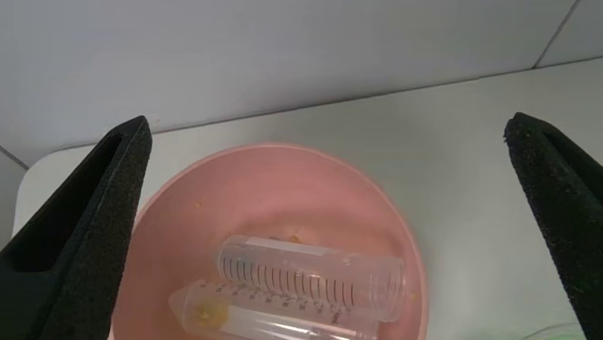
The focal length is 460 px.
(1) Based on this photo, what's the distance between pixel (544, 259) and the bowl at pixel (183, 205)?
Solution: 22.7 cm
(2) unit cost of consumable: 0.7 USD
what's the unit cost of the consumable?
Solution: 0.7 USD
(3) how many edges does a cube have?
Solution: 12 edges
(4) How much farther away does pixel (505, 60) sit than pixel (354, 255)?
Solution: 6.4 cm
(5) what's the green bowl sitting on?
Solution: the bowl is pink, on a whitish surface
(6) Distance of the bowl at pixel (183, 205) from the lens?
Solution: 25.5 cm
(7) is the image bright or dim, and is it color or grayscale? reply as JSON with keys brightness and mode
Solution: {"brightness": "dim", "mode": "color"}
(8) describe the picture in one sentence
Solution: Two dark gripper fingers frame a pink bowl holding two clear tubes with graduated markings, on a whitish surface against a pale wall.
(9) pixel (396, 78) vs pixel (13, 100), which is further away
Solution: Pixel (396, 78)
